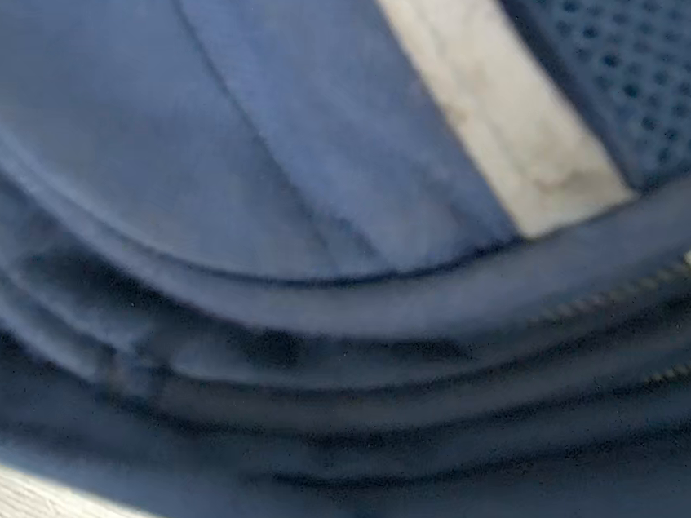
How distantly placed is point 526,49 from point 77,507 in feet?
0.566

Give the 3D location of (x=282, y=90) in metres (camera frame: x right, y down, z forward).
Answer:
(-0.008, -0.020, 0.066)

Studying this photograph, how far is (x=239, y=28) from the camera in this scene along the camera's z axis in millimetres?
65

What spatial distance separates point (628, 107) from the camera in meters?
0.066

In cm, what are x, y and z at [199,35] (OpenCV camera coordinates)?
(-1.9, -2.7, 6.6)

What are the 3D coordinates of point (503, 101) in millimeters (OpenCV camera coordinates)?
(18, -17, 66)

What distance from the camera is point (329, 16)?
64 millimetres

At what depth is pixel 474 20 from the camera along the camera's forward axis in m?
0.065

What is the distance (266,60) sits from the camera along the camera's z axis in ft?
0.215

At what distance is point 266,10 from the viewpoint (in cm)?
6.4

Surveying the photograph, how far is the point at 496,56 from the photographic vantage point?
65 mm

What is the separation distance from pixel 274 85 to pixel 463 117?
0.023m

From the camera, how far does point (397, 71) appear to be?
0.213 feet

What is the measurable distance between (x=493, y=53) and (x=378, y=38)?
0.013 metres

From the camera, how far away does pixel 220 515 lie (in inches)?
3.32
